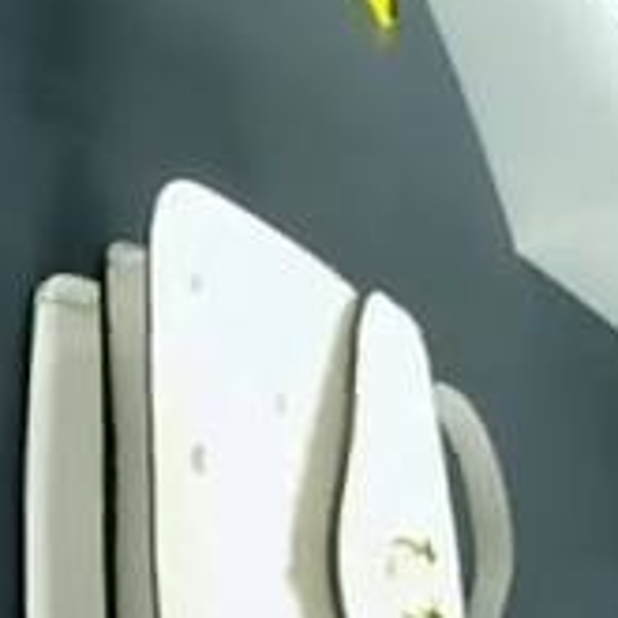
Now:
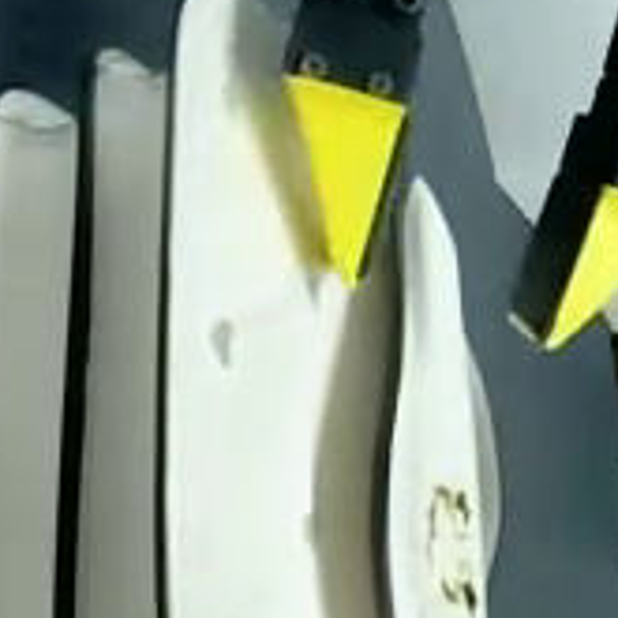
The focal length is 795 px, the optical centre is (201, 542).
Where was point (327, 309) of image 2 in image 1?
[295, 420]
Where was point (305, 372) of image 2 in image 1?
[270, 467]
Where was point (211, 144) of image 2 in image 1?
[184, 318]
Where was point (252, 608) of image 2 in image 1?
out of view
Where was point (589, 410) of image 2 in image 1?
out of view
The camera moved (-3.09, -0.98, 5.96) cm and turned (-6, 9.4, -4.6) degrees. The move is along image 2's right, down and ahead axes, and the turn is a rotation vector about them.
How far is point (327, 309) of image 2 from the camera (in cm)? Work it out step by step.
In image 1: (295, 420)
Lens distortion: too large to triangulate
Estimated depth ≈ 14.5 cm
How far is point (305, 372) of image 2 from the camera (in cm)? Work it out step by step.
In image 1: (270, 467)
Lens distortion: small
With the camera's turn undone = (270, 467) rotated by (6, -9.4, 4.6) degrees = (149, 383)
Parallax in x = 149 - 305 = -156 px
Pixels from centre = 149 - 201 = -52 px
Depth = (focal length × move right - pixels from centre × move ahead) / parallax = (795 × (-3.09) - (-52) × 5.96) / (-156) = (-2456.55 - (-309.92)) / (-156) = -2146.63 / (-156) = 13.8 cm
